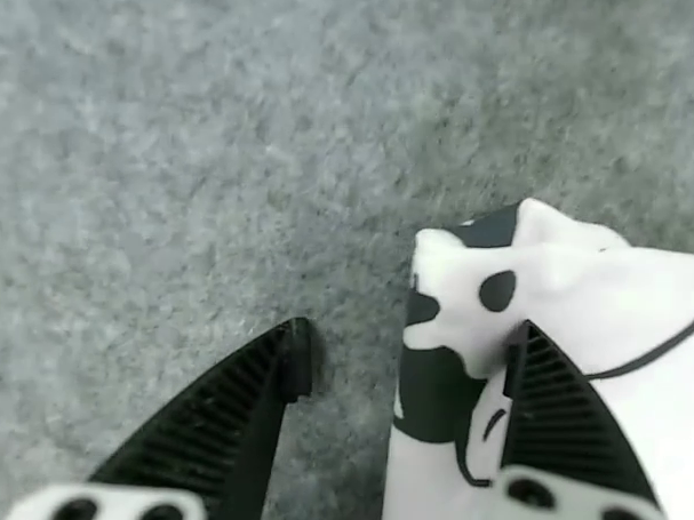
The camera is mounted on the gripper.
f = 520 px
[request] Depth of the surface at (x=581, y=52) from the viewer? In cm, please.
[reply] 13.1 cm
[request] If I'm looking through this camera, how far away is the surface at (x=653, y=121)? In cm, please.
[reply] 13.8 cm
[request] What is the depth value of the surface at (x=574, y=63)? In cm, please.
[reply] 13.1 cm
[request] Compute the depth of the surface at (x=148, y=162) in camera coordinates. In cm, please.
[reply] 11.8 cm
